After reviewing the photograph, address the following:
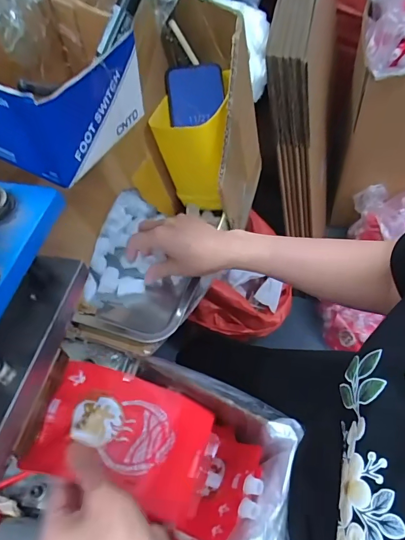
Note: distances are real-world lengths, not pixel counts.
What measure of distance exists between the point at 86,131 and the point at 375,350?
0.283m

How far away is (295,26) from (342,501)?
1.189 m

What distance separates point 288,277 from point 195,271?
0.112 metres

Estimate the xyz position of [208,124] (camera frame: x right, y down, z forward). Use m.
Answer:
(0.011, -0.171, 0.488)

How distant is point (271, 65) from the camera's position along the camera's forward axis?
745 millimetres

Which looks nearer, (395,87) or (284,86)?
(284,86)

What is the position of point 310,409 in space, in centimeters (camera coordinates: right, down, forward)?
(17.7, 22.9, 58.8)

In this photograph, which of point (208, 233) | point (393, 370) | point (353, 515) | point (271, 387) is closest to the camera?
point (353, 515)

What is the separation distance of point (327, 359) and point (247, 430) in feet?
0.583

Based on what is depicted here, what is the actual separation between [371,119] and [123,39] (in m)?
1.025

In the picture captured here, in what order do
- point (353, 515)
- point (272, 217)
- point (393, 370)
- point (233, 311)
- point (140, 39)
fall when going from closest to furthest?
1. point (353, 515)
2. point (393, 370)
3. point (140, 39)
4. point (233, 311)
5. point (272, 217)

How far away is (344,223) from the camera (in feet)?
4.835

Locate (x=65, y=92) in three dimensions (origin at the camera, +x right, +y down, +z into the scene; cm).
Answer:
(-9.0, -11.7, 28.8)

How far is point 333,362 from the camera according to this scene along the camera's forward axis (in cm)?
60.7

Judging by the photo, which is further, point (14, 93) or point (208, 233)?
point (208, 233)

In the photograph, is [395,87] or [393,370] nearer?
[393,370]

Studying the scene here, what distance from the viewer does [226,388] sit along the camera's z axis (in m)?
0.550

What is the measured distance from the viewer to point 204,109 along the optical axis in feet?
1.847

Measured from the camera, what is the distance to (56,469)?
333mm

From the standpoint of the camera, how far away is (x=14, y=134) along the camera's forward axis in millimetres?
310

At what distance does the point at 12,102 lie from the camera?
0.927 ft

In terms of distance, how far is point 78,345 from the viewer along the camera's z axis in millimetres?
483

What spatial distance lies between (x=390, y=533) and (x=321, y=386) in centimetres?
41.2
